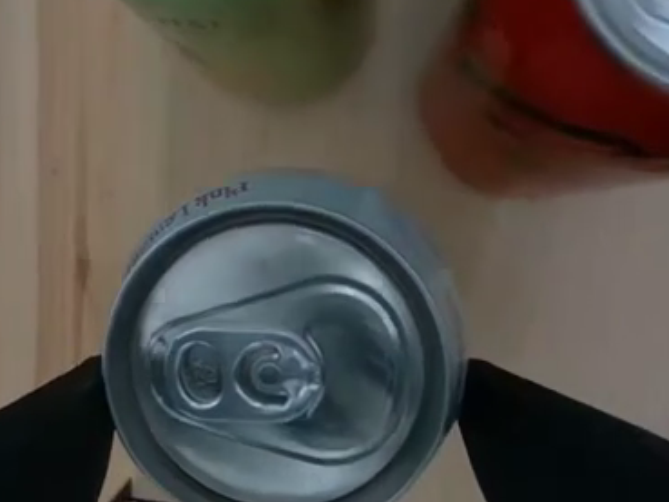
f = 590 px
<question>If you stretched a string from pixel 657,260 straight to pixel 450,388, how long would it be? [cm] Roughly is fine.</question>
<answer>Going straight from pixel 657,260 to pixel 450,388 covers 13 cm.</answer>
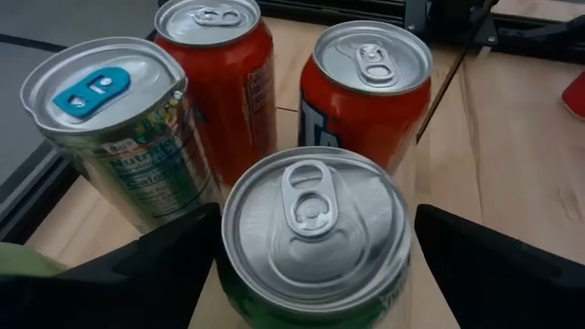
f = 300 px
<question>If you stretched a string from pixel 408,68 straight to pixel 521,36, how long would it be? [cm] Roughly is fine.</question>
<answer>Going straight from pixel 408,68 to pixel 521,36 covers 41 cm.</answer>
